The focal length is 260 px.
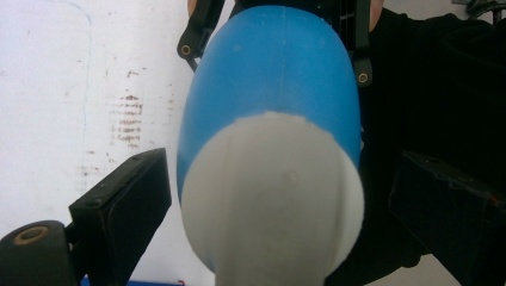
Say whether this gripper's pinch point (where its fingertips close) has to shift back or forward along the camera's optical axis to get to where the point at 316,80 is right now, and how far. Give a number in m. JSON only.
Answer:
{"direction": "back", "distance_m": 0.037}

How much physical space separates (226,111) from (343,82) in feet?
0.143

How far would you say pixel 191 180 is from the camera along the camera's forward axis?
56mm

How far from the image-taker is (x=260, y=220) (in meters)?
0.054

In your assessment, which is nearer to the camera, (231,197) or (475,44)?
(231,197)

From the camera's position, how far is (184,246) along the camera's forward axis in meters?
0.374

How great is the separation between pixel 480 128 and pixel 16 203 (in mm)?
636

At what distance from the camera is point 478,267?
0.070m

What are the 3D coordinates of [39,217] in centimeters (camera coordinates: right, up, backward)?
(-30.5, -10.5, -36.5)

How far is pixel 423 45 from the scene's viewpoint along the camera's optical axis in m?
0.411

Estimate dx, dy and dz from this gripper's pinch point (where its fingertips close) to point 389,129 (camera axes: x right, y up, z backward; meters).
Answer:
(0.221, 0.031, -0.324)

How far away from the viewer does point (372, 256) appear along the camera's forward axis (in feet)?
1.608

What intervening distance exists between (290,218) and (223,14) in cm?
36.1

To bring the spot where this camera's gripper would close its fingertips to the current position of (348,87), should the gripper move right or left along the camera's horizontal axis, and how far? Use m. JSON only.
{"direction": "right", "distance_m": 0.023}

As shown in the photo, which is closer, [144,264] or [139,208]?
[139,208]

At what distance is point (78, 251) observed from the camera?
0.240 ft

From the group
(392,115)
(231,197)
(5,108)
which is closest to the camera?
(231,197)

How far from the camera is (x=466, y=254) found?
0.073 metres

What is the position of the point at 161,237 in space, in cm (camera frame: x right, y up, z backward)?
(-13.2, -13.6, -37.2)

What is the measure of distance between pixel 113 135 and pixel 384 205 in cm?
45.3

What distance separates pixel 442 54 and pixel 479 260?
1.352 ft

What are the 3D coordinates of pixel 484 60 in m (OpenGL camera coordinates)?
(0.304, 0.109, -0.337)

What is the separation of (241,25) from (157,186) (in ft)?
0.226

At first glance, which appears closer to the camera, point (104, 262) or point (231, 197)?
point (231, 197)

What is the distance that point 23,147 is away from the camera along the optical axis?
358mm

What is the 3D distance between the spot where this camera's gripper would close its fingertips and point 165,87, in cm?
29.2

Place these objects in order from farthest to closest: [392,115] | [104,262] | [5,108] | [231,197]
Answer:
[392,115] → [5,108] → [104,262] → [231,197]
